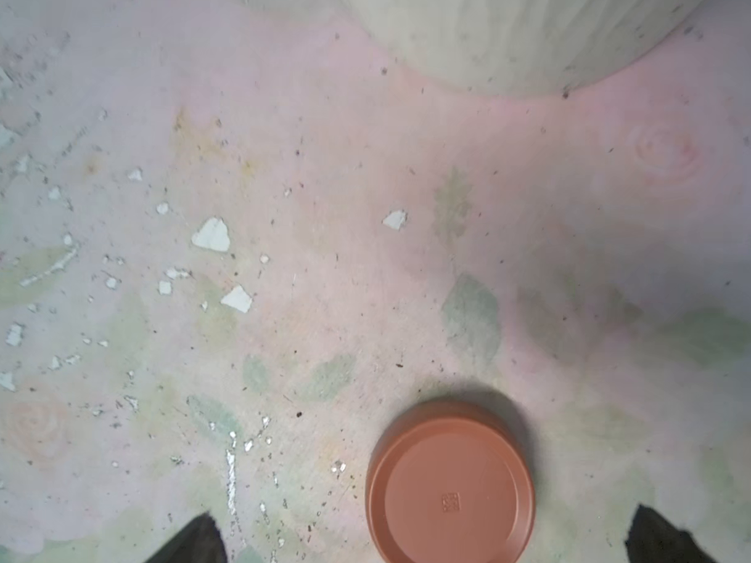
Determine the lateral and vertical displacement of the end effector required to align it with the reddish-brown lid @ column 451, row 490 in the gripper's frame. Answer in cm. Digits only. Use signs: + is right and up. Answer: [1.7, -8.1]
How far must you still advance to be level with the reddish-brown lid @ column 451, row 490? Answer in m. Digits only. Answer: 0.077
